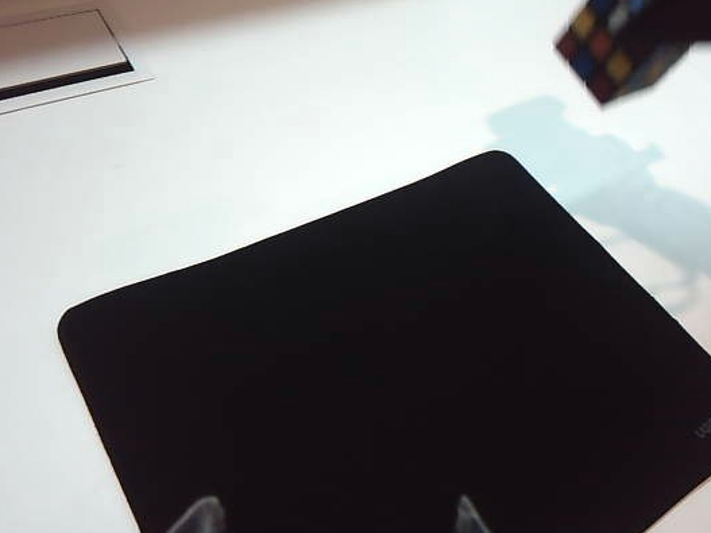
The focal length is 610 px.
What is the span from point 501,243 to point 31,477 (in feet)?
1.076

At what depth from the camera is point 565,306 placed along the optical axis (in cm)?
42.4

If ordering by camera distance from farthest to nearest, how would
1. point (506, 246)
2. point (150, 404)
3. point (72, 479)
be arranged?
point (506, 246)
point (150, 404)
point (72, 479)

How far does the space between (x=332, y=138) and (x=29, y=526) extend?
333 millimetres

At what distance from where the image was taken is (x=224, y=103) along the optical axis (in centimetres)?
51.3

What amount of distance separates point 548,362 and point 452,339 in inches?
2.56

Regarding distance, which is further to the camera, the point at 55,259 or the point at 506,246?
the point at 506,246

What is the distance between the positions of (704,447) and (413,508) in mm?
192

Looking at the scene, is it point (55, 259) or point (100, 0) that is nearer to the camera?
point (55, 259)

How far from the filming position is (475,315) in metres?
0.412

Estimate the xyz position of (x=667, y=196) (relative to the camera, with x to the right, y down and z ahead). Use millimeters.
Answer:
(264, -60, 507)

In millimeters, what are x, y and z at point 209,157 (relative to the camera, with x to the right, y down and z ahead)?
(-110, -83, 476)

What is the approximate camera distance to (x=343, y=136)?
0.506 meters

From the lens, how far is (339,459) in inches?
13.56

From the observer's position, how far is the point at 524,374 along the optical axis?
15.28 inches

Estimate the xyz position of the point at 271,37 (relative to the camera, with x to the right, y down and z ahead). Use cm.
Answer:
(-7.6, -21.0, 57.3)

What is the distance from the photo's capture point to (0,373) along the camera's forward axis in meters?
0.359

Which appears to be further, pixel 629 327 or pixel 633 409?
pixel 629 327

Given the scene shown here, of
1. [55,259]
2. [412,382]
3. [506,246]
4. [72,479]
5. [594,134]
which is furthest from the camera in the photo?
[594,134]

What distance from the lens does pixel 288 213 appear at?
0.451 metres

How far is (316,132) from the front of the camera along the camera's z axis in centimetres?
50.5

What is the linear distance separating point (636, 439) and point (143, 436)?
0.291 meters

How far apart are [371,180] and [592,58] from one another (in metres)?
0.180
